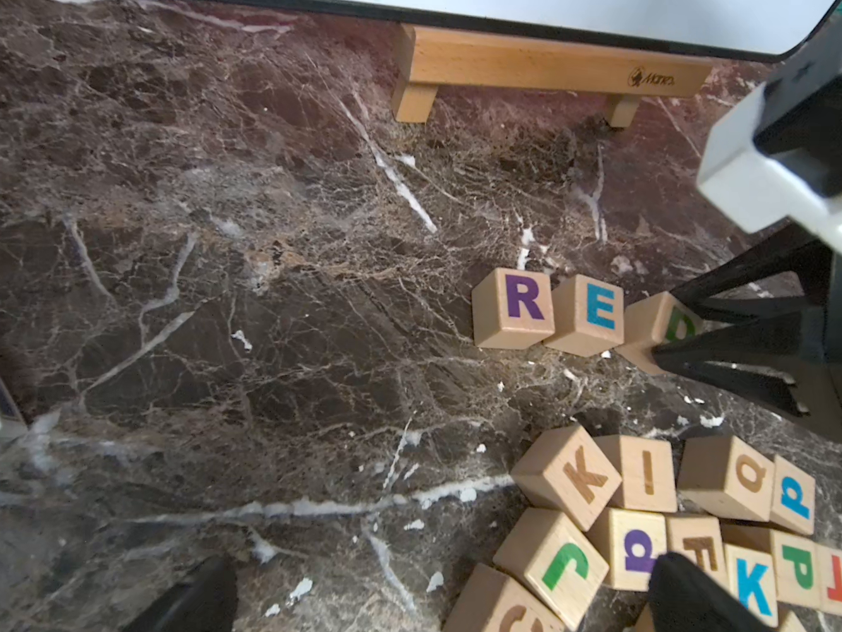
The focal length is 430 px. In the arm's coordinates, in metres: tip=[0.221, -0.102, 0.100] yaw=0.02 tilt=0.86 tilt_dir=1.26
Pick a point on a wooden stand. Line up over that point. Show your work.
Wooden stand: pixel (440, 57)
Spot straight below the gripper: (360, 534)
Error right in the picture ≈ 0.016 m
Error up in the picture ≈ 0.187 m
Picture right, in the arm's axes = (cos(yaw), sin(yaw)) = (cos(0.02), sin(0.02)) = (1.000, 0.020)
Picture up, in the arm's axes = (-sin(yaw), cos(yaw)) = (-0.020, 1.000)
Move = error right · picture right + error up · picture up = 0.016 · (1.000, 0.020) + 0.187 · (-0.020, 1.000) = (0.012, 0.187) m
New position = tip + move = (0.221, -0.102) + (0.012, 0.187) = (0.233, 0.085) m
Length of the move = √(0.012² + 0.187²) = 0.187 m
Lined up before the move (within 0.02 m)? 0.187 ≥ 0.02, so no
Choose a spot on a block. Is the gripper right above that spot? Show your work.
Block: pixel (503, 629)
Spot straight below the gripper: (360, 534)
Error right in the picture ≈ 0.047 m
Error up in the picture ≈ -0.029 m
Picture right, in the arm's axes = (cos(yaw), sin(yaw)) = (cos(0.02), sin(0.02)) = (1.000, 0.020)
Picture up, in the arm's axes = (-sin(yaw), cos(yaw)) = (-0.020, 1.000)
Move = error right · picture right + error up · picture up = 0.047 · (1.000, 0.020) + (-0.029) · (-0.020, 1.000) = (0.048, -0.028) m
New position = tip + move = (0.221, -0.102) + (0.048, -0.028) = (0.269, -0.130) m
Length of the move = √(0.048² + (-0.028)²) = 0.056 m
Lined up (within 0.02 m)? 0.056 ≥ 0.02, so no
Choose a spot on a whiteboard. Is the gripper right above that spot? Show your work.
Whiteboard: pixel (721, 10)
Spot straight below the gripper: (360, 534)
Error right in the picture ≈ 0.185 m
Error up in the picture ≈ 0.264 m
Picture right, in the arm's axes = (cos(yaw), sin(yaw)) = (cos(0.02), sin(0.02)) = (1.000, 0.020)
Picture up, in the arm's axes = (-sin(yaw), cos(yaw)) = (-0.020, 1.000)
Move = error right · picture right + error up · picture up = 0.185 · (1.000, 0.020) + 0.264 · (-0.020, 1.000) = (0.180, 0.268) m
New position = tip + move = (0.221, -0.102) + (0.180, 0.268) = (0.401, 0.166) m
Length of the move = √(0.180² + 0.268²) = 0.323 m
Lined up (within 0.02 m)? 0.323 ≥ 0.02, so no
